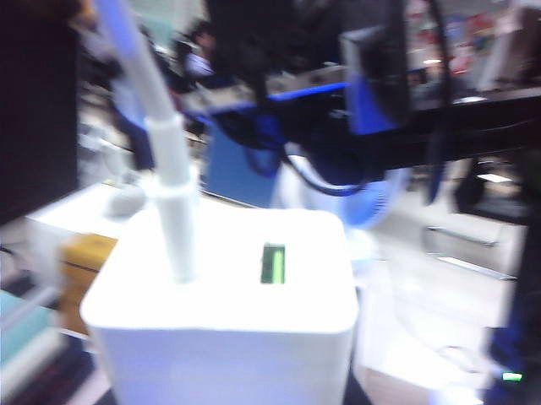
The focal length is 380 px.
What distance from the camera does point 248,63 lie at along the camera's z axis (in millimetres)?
195

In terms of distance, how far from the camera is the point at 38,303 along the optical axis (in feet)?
1.450

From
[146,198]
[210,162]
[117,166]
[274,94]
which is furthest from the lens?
[210,162]

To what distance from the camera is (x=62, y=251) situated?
1.630ft

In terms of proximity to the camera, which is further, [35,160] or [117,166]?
[117,166]

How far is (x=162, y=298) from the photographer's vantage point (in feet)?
0.203

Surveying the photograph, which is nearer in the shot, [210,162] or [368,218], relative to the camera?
[368,218]

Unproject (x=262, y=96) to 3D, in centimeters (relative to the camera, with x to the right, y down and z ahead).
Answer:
(-0.8, -5.4, 19.5)

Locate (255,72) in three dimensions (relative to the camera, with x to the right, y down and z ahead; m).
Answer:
(-0.011, -0.066, 0.195)

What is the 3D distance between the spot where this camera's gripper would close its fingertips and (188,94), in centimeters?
15.0

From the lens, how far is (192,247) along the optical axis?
68 millimetres

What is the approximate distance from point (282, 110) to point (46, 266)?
533 millimetres

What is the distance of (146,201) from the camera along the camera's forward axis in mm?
653

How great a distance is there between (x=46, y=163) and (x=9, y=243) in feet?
0.838

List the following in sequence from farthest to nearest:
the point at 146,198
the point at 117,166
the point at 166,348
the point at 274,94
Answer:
the point at 117,166
the point at 146,198
the point at 274,94
the point at 166,348

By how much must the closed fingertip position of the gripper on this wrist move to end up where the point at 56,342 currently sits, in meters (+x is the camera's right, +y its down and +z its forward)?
(-0.247, 0.124, 0.351)

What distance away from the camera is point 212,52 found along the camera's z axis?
20.0cm

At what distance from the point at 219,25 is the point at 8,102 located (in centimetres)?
31.0

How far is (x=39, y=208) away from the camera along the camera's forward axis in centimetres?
47.4

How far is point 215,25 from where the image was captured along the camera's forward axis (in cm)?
19.9

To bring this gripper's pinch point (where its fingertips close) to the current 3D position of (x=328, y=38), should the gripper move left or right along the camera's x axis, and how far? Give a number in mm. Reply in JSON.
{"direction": "right", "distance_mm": 35}

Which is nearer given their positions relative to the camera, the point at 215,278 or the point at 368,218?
the point at 215,278

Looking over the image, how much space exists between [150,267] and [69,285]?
51.8cm

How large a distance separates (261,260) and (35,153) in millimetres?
471

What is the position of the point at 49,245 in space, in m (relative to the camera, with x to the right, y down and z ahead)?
(-0.336, 0.061, 0.569)

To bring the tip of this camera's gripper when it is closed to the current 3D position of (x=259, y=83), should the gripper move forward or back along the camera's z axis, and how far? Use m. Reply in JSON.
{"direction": "forward", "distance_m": 0.100}

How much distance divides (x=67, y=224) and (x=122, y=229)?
2.97 inches
